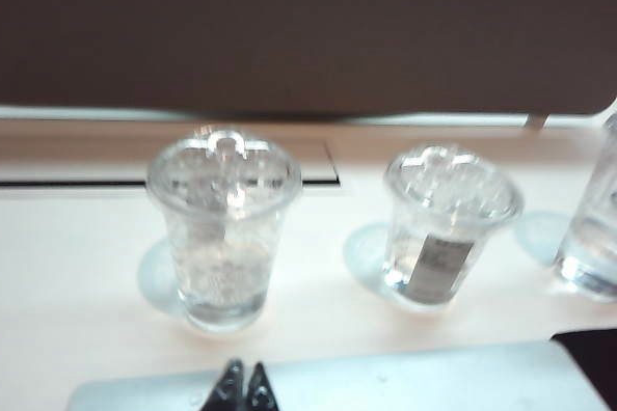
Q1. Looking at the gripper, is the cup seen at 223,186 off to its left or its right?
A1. Confirmed: left.

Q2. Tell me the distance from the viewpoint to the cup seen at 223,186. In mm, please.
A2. The cup seen at 223,186 sits about 288 mm away.

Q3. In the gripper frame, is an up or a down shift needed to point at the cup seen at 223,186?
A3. It's down.

